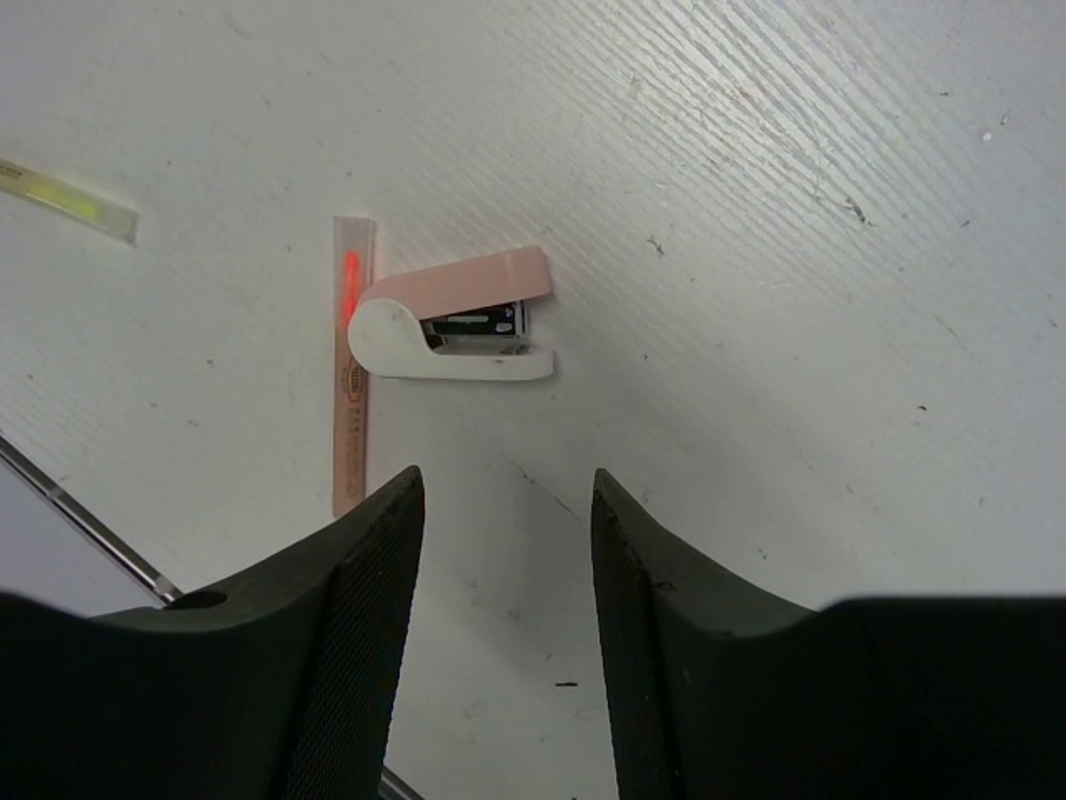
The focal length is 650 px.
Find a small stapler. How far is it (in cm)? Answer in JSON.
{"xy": [453, 320], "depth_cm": 21.2}
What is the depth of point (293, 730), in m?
0.070
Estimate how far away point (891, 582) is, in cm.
22.6
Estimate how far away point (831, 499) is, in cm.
22.3
